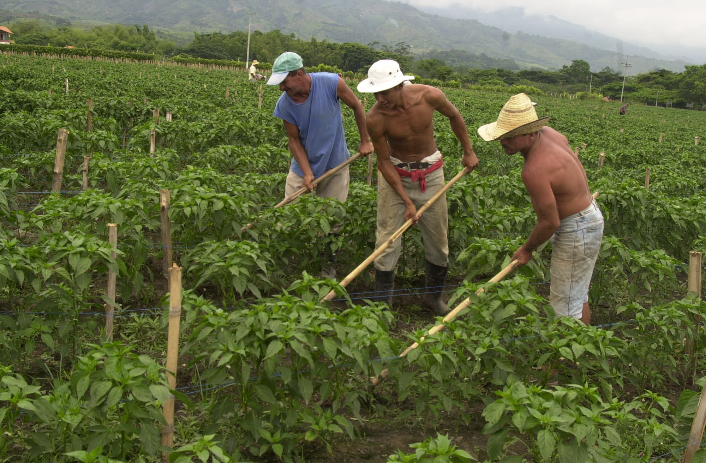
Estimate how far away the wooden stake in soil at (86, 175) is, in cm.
591.8
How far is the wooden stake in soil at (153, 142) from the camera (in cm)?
770.3
